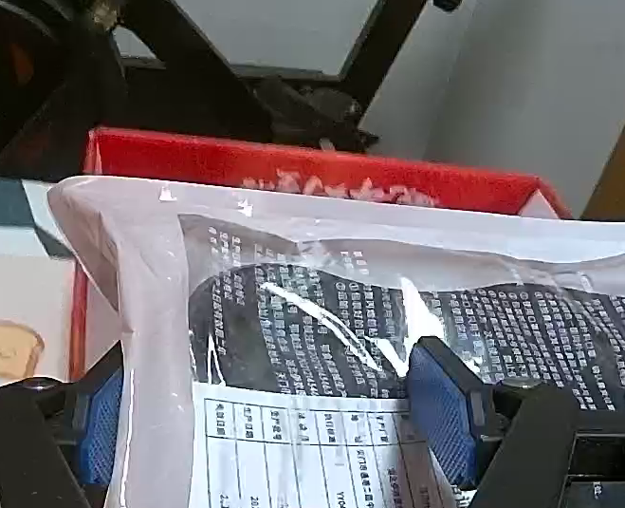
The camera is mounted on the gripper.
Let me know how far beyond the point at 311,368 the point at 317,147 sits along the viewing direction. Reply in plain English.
74.0cm more distance.

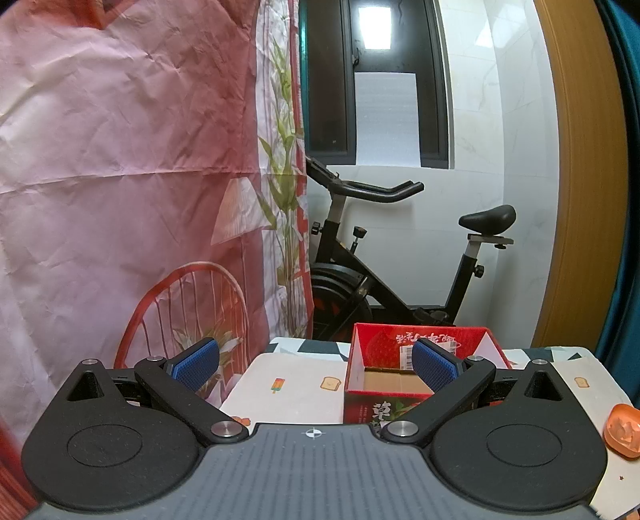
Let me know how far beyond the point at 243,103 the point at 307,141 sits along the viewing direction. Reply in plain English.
98.5cm more distance.

